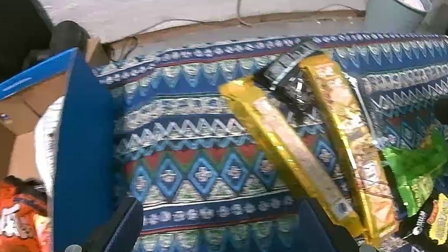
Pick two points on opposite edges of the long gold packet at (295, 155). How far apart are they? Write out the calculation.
Real span ≈ 3.7 cm
Endpoints: (278, 169), (306, 147)
Span in pixels = √((306 - 278)² + (169 - 147)²) = 36 px
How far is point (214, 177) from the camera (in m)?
0.26
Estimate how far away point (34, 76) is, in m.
0.24
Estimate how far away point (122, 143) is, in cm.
29.0
